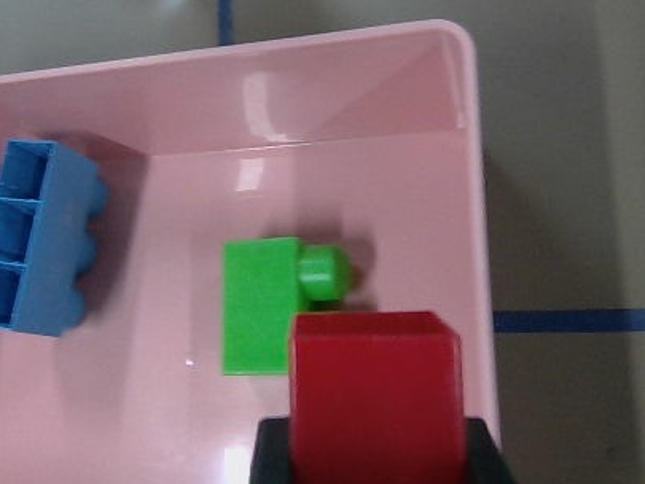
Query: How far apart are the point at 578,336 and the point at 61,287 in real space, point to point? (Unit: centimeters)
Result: Around 25.6 centimeters.
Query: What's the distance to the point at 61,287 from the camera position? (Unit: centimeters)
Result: 38.5 centimeters or so.
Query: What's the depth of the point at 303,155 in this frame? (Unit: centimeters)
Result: 39.0 centimeters.
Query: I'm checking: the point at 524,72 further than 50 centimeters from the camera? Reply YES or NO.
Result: NO
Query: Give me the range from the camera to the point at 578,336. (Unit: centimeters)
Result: It's 33.9 centimeters away.
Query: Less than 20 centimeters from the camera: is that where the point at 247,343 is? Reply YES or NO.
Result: NO
